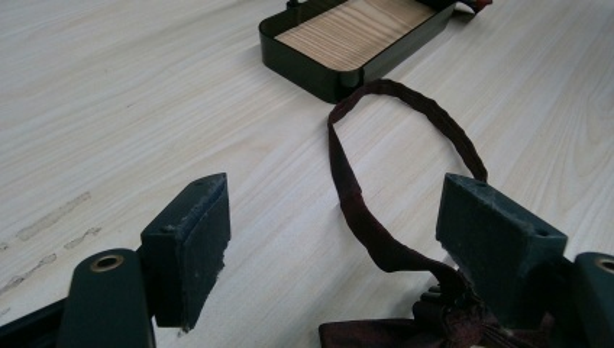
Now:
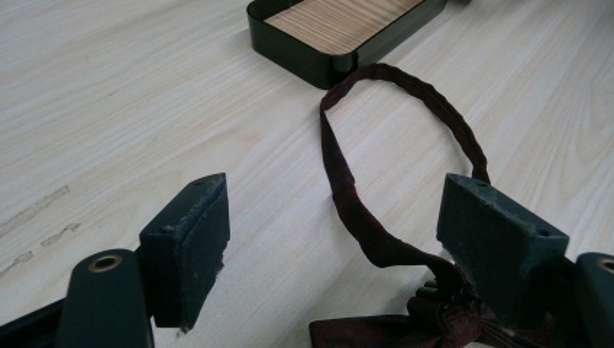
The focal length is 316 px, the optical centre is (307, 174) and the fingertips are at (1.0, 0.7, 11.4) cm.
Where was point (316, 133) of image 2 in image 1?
[324, 144]
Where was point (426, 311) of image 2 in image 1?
[430, 314]
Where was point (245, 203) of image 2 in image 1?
[257, 211]
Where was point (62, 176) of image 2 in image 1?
[84, 182]
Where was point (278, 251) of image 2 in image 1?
[289, 257]
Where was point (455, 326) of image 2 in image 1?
[458, 329]
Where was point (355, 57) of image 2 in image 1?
[361, 73]
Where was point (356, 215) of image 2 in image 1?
[364, 222]
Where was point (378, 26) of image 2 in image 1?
[384, 44]
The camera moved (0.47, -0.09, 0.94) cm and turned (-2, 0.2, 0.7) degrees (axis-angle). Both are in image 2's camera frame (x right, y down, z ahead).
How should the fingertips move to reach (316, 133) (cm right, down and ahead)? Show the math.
In image 1: (324, 144)
Lens distortion: small
Corrected for the turn = (324, 144) rotated by (2, -0.2, -0.7) degrees = (323, 133)
Shift in x = 323 − 316 = 7 px, too small to triangulate
Estimated depth ≈ 21.0 cm
Right of the camera = (x − centre x) × depth ÷ focal length = (316 − 307) × 21.0 ÷ 316 = 0.6 cm
Down from the camera = (y − centre y) × depth ÷ focal length = (133 − 174) × 21.0 ÷ 316 = -2.7 cm
Offset = (right, down, depth) − fingertips = (0.6, -2.7, 21.0) − (1.0, 0.7, 11.4) = (-0.4, -3.4, 9.6) cm
Is that point where the fingertips would close? no
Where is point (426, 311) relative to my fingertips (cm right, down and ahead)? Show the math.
In image 1: (430, 314)
Lens distortion: small, but the point shifts too little to triangulate reliably
Estimated depth ≈ 12.6 cm
Right of the camera = (x − centre x) × depth ÷ focal length = (426 − 307) × 12.6 ÷ 316 = 4.7 cm
Down from the camera = (y − centre y) × depth ÷ focal length = (311 − 174) × 12.6 ÷ 316 = 5.5 cm
Offset = (right, down, depth) − fingertips = (4.7, 5.5, 12.6) − (1.0, 0.7, 11.4) = (3.7, 4.8, 1.2) cm
Is that point where the fingertips would close? no
